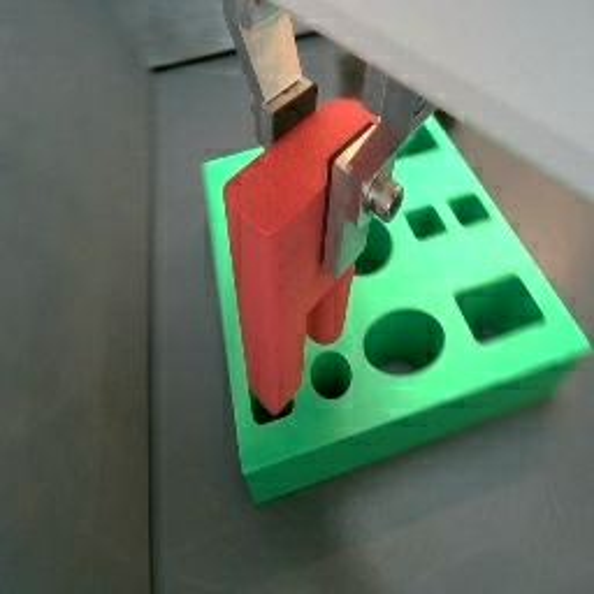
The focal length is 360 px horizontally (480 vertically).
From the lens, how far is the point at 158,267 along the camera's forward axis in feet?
1.164

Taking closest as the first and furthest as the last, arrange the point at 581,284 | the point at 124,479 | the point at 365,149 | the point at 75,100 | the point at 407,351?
the point at 365,149 → the point at 124,479 → the point at 407,351 → the point at 581,284 → the point at 75,100

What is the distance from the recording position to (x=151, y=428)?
277mm

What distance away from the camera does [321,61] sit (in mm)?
525

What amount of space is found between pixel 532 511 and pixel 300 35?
1.810ft

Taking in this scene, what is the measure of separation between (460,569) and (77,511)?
0.231m

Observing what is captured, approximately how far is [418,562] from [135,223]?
0.326m

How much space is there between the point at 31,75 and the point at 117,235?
5.83 inches

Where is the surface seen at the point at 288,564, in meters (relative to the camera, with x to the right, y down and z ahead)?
(-0.001, 0.126, 0.228)

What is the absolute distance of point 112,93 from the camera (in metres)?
0.438

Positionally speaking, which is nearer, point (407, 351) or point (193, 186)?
point (407, 351)

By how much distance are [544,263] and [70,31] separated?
0.550 meters

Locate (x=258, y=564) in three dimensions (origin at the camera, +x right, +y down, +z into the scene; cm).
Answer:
(-2.0, 12.6, 22.9)

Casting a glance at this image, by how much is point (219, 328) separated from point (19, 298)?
0.468 ft

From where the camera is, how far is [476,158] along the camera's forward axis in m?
0.402

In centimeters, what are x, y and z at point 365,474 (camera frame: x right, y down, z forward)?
(5.2, 9.1, 25.1)

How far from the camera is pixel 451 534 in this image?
230 mm

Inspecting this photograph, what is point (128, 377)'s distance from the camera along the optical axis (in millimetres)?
274

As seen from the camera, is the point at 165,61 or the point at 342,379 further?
the point at 165,61

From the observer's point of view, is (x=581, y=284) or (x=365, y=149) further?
(x=581, y=284)

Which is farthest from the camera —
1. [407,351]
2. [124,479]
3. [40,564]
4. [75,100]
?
[75,100]

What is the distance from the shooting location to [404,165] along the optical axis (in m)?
0.327

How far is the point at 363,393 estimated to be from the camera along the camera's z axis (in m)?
0.226
